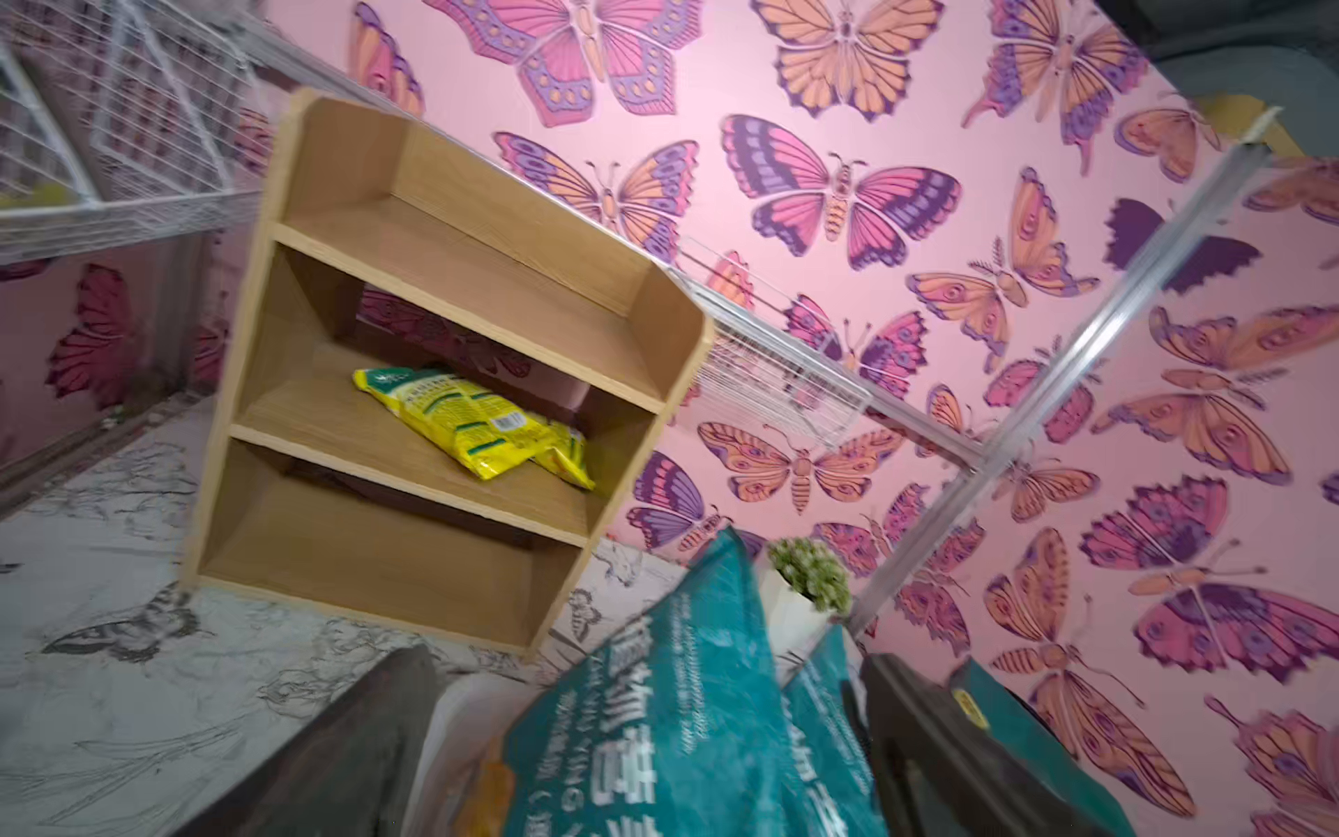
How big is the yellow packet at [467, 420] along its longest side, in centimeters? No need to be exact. about 16 cm
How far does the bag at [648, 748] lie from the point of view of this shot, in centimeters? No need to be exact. about 22 cm
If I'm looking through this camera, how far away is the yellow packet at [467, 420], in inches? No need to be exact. about 17 in
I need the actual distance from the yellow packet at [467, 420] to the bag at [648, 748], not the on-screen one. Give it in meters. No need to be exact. about 0.31 m
